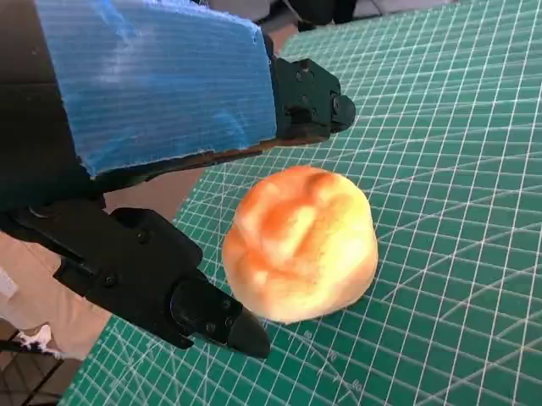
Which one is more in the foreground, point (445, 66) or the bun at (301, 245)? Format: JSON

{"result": "bun at (301, 245)"}

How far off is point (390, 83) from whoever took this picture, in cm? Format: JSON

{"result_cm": 23.6}

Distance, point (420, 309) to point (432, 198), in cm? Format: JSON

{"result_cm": 5.9}

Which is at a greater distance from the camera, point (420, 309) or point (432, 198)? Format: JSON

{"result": "point (432, 198)"}

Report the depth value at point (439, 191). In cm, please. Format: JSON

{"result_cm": 17.2}

